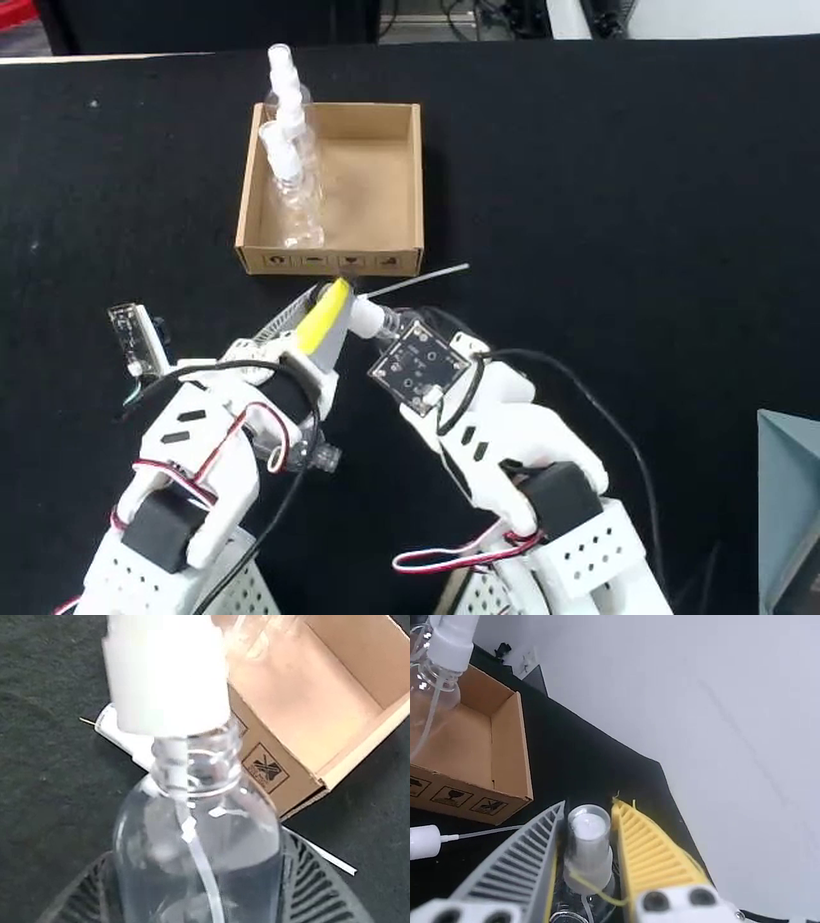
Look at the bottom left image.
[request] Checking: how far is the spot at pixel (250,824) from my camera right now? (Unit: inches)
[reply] 4.3
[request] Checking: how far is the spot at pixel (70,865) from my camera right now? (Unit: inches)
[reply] 7.9
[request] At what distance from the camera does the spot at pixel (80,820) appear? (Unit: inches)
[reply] 8.3
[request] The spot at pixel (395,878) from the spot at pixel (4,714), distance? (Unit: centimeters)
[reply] 23.1
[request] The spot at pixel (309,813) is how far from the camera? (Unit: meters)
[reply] 0.261
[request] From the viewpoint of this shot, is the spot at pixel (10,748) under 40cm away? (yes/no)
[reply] yes
